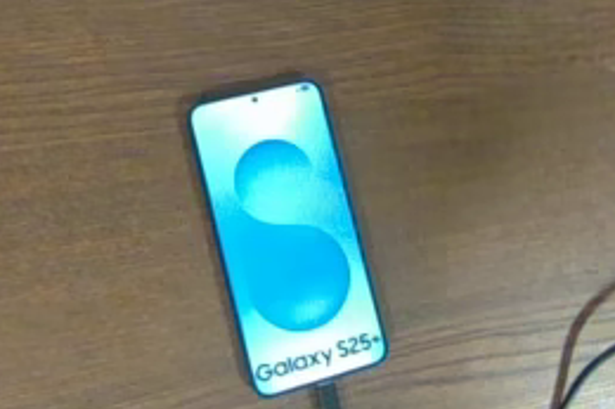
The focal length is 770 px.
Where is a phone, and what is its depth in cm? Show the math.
Position in the image: (261, 131)
Edges: (250, 94), (323, 380)
Size in the image = √((323 − 250)² + (380 − 94)²) = 295 px
Physical size ≈ 15.6 cm
Distance from the camera = focal length × physical size ÷ size in the image = 770 × 15.6 ÷ 295 = 40.7 cm
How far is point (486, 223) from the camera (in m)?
0.443
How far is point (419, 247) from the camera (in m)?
0.433
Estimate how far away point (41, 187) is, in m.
0.395
